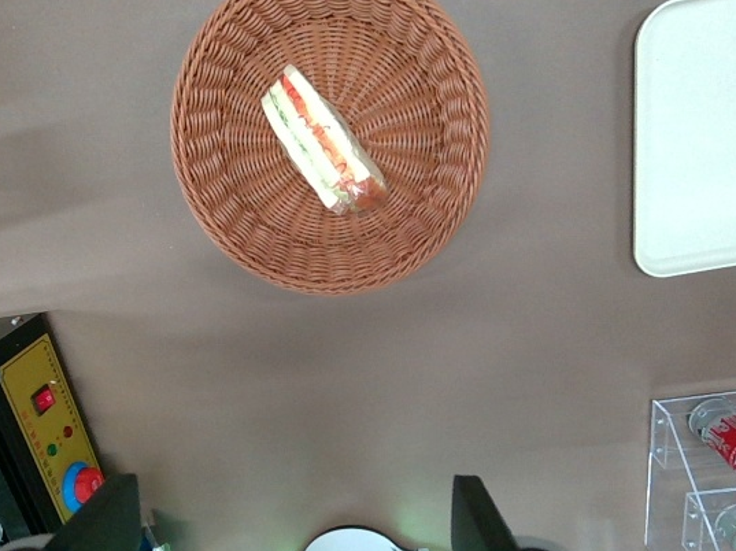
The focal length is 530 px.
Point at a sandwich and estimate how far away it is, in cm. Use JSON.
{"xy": [324, 141], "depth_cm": 44.5}
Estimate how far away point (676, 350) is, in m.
0.609
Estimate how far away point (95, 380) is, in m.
0.655
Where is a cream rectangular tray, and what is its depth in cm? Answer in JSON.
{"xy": [706, 141], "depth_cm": 52.4}
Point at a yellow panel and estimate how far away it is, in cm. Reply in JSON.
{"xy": [41, 415], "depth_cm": 58.7}
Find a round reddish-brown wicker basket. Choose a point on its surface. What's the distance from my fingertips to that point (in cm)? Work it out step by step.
Where the fingertips would meet: at (300, 483), depth ≈ 16.3 cm
Round reddish-brown wicker basket: at (241, 210), depth ≈ 55.3 cm
Ahead = object depth - fingertip depth = 55.3 - 16.3 = 39.0 cm
Right of the fingertips ≈ -8.9 cm
Down from the fingertips ≈ -15.9 cm
Straight-line distance = √(ahead² + right² + down²) = √(39.0² + (-8.9)² + (-15.9)²) = 43.0 cm
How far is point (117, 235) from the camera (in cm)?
58.6
